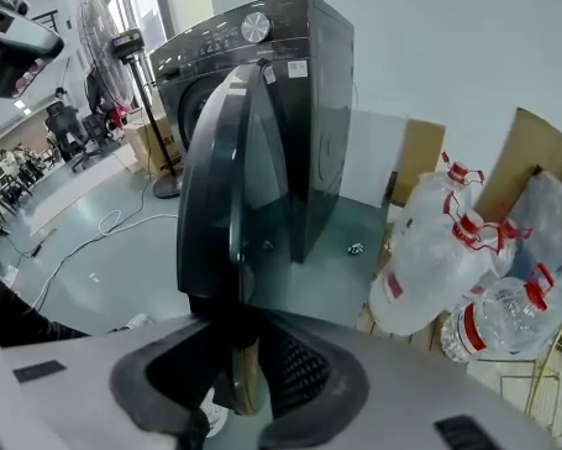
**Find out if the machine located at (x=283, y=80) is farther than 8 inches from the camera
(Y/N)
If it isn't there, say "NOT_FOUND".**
Y

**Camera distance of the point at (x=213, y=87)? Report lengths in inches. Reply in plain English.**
The point at (x=213, y=87) is at a depth of 15.5 inches.

